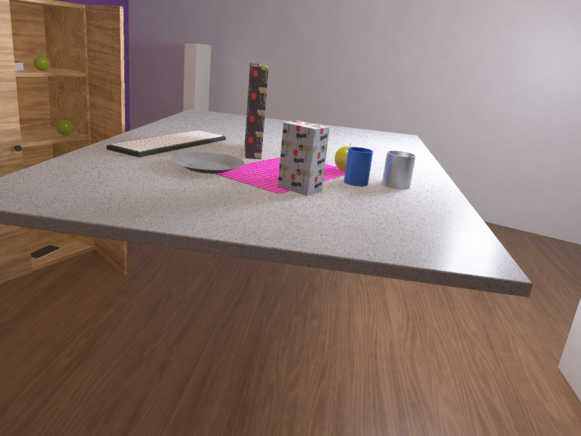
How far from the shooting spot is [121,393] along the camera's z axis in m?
1.58

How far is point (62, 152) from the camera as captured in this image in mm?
2509

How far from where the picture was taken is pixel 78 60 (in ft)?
7.49

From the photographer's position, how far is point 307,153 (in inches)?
46.77

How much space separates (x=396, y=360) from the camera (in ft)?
6.25

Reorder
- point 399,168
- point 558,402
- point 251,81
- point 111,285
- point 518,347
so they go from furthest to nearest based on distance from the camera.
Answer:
1. point 111,285
2. point 518,347
3. point 558,402
4. point 251,81
5. point 399,168

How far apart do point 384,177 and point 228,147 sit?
576mm

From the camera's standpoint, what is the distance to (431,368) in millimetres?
1877

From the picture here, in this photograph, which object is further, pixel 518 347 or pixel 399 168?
pixel 518 347

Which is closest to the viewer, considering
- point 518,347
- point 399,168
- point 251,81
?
point 399,168

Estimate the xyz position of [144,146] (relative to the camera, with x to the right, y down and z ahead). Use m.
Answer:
(-0.443, -0.217, 1.489)

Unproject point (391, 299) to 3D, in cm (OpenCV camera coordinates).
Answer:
(48.8, 39.3, 237.7)

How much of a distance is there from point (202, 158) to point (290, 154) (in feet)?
1.11

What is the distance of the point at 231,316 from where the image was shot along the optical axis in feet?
6.85

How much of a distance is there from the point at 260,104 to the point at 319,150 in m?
0.38

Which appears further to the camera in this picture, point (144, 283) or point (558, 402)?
point (144, 283)

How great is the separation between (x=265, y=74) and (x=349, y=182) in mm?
421

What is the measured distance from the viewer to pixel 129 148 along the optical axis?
4.737 ft

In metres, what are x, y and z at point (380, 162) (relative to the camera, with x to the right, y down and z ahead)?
(0.309, -0.191, 1.686)

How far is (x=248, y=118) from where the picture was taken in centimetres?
150.3

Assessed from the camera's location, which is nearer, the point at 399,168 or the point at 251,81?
the point at 399,168

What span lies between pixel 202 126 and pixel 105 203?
3.404ft

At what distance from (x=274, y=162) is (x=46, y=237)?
5.539 ft
